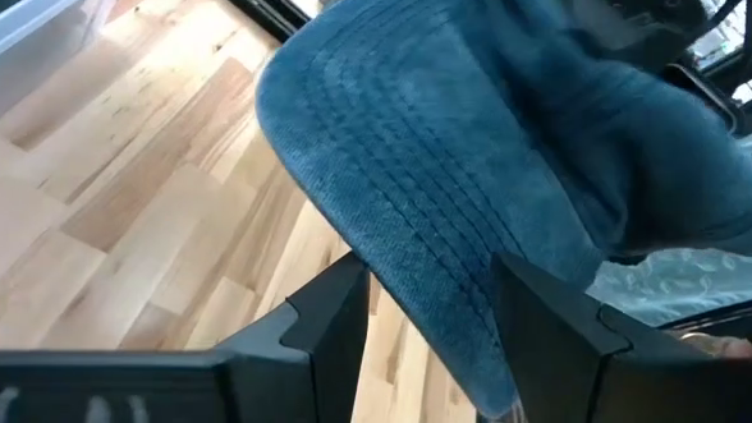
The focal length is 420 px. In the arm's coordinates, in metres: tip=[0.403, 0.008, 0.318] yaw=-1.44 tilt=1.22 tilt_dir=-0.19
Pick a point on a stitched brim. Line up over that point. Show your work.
Stitched brim: at (411, 196)
Where the gripper would land: (438, 271)
Error right in the image ≈ -0.014 m
Error up in the image ≈ 0.015 m
Image right, in the arm's axes = (cos(yaw), sin(yaw)) = (cos(-1.44), sin(-1.44)) = (0.130, -0.991)
Image up, in the arm's axes = (-sin(yaw), cos(yaw)) = (0.991, 0.130)
Move = error right * image right + error up * image up = -0.014 * (0.130, -0.991) + 0.015 * (0.991, 0.130) = (0.013, 0.016) m
New position = tip + move = (0.403, 0.008) + (0.013, 0.016) = (0.416, 0.024) m
Distance to move = sqrt(0.013^2 + 0.016^2) = 0.021 m
Lined up to begin with (within 0.02 m)? 0.021 >= 0.02, so no
